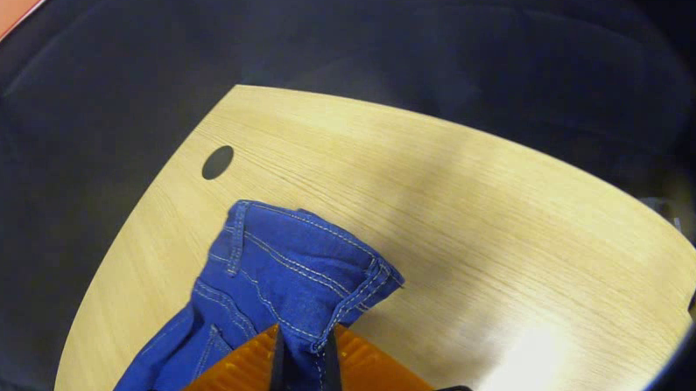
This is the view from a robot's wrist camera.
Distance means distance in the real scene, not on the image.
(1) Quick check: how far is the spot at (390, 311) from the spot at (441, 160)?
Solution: approx. 13.6 cm
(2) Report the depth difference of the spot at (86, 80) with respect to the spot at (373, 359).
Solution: approx. 10.4 cm
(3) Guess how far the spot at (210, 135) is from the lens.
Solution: approx. 37.7 cm
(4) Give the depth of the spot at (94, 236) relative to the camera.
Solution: approx. 31.2 cm
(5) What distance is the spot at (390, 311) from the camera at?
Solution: approx. 16.9 cm
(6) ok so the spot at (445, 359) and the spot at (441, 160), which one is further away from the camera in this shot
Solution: the spot at (441, 160)
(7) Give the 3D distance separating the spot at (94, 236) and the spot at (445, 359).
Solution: approx. 50.9 cm
